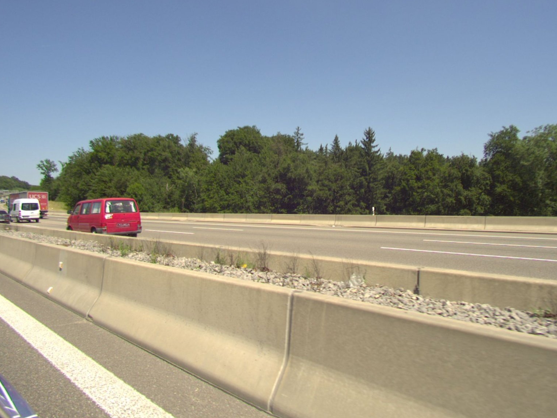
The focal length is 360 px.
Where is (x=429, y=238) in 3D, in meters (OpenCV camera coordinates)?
(6.94, 1.32, 16.58)

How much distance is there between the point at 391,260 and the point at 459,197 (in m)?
66.4

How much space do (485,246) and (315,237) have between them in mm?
7794

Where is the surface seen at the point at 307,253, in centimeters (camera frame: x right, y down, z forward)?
(94, 139, 1170)

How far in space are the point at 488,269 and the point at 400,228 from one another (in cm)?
1541

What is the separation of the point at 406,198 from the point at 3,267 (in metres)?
75.8

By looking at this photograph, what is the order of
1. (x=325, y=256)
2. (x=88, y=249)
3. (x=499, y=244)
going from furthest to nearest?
(x=499, y=244) > (x=325, y=256) > (x=88, y=249)

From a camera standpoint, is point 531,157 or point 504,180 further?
point 504,180

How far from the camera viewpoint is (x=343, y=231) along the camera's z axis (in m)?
22.5

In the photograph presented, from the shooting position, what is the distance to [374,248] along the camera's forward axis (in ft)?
42.2

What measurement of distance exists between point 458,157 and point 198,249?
73.1 meters

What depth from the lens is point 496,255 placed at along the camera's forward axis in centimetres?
1051

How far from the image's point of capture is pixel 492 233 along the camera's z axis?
740 inches

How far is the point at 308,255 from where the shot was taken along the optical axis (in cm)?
1126

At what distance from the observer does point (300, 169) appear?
260ft

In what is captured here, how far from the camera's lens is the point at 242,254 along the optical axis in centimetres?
1167

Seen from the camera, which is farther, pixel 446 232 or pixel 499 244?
pixel 446 232

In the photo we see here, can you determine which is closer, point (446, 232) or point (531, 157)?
point (446, 232)

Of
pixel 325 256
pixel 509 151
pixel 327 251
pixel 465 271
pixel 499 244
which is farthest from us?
pixel 509 151

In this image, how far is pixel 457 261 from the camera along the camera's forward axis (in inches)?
371

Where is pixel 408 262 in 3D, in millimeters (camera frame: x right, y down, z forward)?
(3414, 1356, 9468)

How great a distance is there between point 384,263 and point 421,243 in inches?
229

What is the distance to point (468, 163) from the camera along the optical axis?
2795 inches
